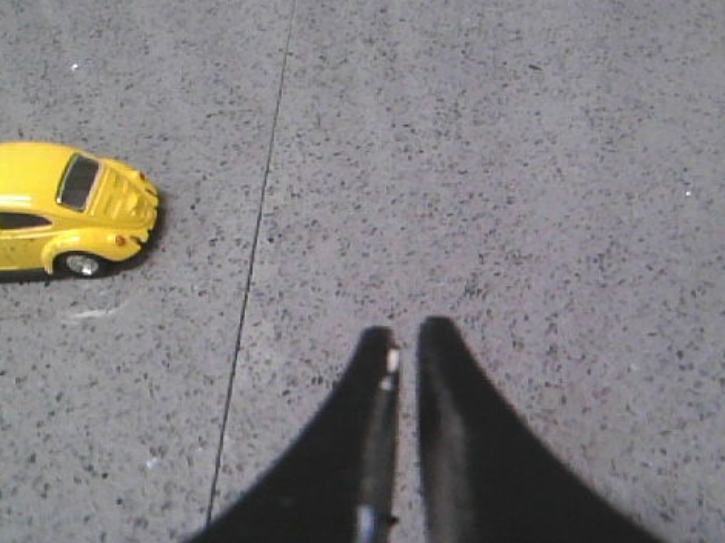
Query: Please tell me the depth of the yellow beetle as seen from the camera. (Unit: inches)
Result: 10.8 in
Query: Is the gripper to the left of the yellow beetle in the image? Yes or no?
Result: no
